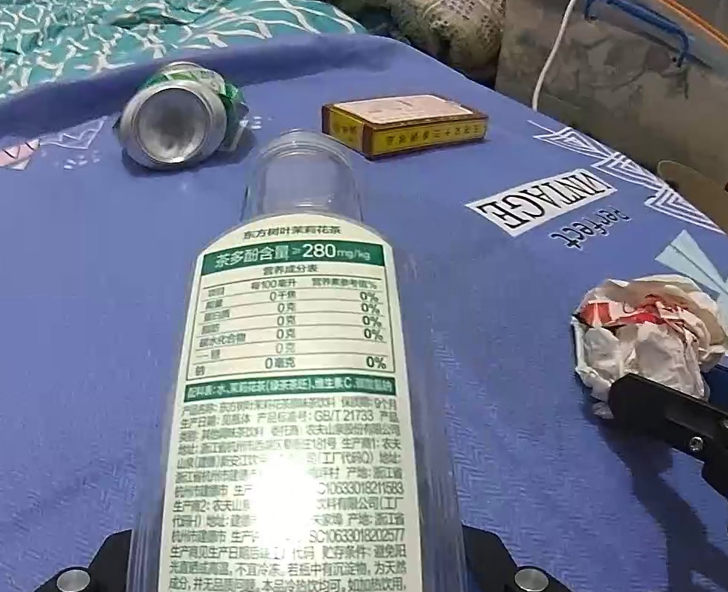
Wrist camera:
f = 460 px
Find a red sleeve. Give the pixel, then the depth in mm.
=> not in view
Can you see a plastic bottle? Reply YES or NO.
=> YES
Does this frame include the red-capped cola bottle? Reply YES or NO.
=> NO
